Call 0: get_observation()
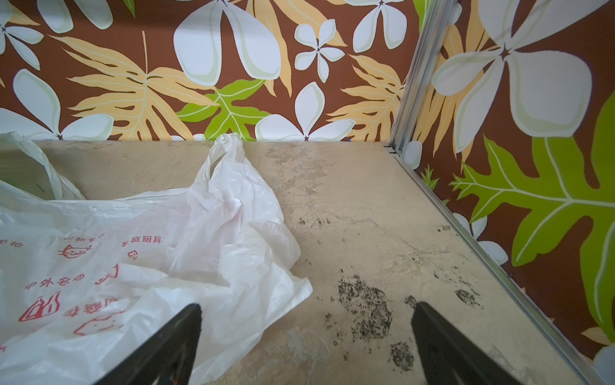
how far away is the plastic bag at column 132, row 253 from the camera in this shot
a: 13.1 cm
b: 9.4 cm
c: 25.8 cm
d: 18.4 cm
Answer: d
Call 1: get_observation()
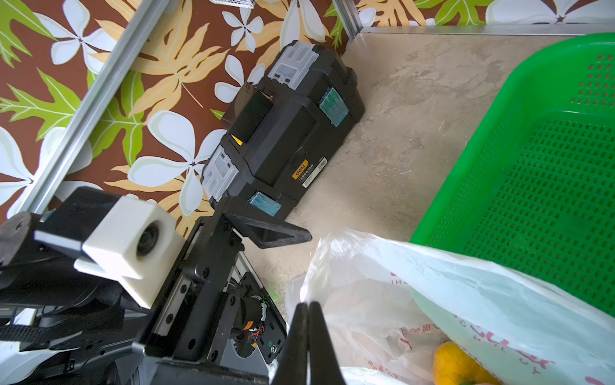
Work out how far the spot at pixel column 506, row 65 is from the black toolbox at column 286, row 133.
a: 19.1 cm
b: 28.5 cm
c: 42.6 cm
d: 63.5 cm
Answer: c
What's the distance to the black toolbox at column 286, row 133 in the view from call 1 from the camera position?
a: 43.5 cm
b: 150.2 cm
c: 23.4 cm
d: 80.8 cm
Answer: a
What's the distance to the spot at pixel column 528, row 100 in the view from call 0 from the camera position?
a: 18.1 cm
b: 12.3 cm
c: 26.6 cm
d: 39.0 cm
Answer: c
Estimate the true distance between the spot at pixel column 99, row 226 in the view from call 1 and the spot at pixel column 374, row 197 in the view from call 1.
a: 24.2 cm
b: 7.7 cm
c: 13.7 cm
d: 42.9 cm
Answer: d
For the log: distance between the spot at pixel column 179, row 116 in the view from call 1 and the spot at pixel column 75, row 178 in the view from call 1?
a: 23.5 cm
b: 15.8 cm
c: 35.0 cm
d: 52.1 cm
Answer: a
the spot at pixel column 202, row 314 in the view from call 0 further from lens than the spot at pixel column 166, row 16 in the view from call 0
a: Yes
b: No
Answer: b
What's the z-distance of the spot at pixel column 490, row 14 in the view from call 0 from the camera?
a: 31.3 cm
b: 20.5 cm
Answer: a
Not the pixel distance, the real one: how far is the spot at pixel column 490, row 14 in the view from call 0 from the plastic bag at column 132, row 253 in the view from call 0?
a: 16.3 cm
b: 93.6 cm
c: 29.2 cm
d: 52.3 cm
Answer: d
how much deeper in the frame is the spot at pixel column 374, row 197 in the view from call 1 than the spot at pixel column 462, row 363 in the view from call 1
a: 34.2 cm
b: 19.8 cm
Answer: b
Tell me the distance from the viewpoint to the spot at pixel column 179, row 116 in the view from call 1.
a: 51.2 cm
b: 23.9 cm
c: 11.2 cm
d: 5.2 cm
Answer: a
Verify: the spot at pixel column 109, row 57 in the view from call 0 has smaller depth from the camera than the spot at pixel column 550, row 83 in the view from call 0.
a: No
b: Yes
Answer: a
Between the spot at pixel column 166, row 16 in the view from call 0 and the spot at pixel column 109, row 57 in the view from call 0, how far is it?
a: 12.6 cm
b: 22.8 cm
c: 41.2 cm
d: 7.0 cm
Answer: a
